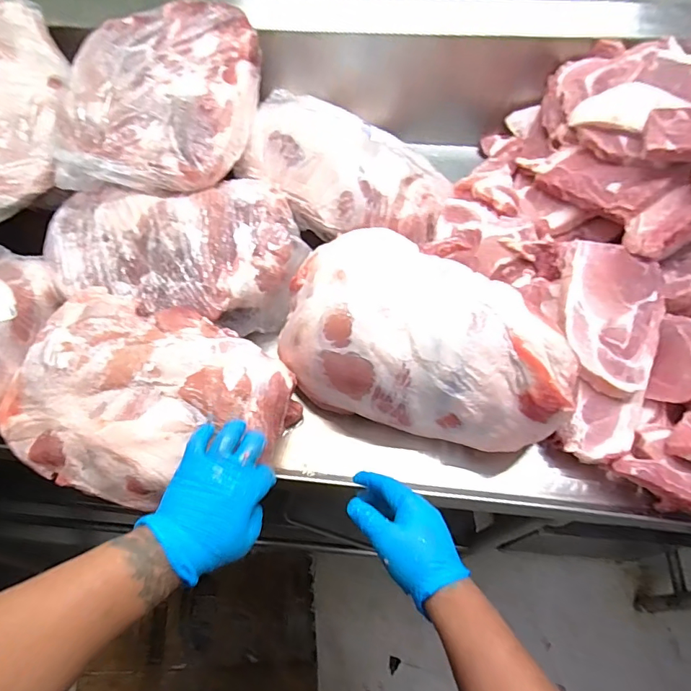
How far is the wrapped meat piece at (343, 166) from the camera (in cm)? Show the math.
Edges: (251, 127), (434, 227)
Actual span: about 31.0 cm
Span in the image = sqrt((434 - 251)^2 + (227 - 127)^2) = 209 px
Focal length: about 460 px
Depth = focal length * actual span / span in the image = 460 * 31.0 / 209 = 68.2 cm
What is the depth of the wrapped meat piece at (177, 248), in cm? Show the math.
Edges: (56, 211), (296, 271)
Actual span: about 34.3 cm
Span in the image = sqrt((296 - 56)^2 + (271 - 211)^2) = 247 px
Depth = focal length * actual span / span in the image = 460 * 34.3 / 247 = 63.9 cm
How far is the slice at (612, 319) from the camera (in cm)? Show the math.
Edges: (614, 244), (615, 398)
Actual span: about 18.5 cm
Span in the image = sqrt((615 - 614)^2 + (398 - 244)^2) = 154 px
Depth = focal length * actual span / span in the image = 460 * 18.5 / 154 = 55.3 cm
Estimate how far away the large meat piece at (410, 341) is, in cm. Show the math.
Edges: (292, 301), (576, 383)
Actual span: about 35.9 cm
Span in the image = sqrt((576 - 292)^2 + (383 - 301)^2) = 296 px
Depth = focal length * actual span / span in the image = 460 * 35.9 / 296 = 55.8 cm
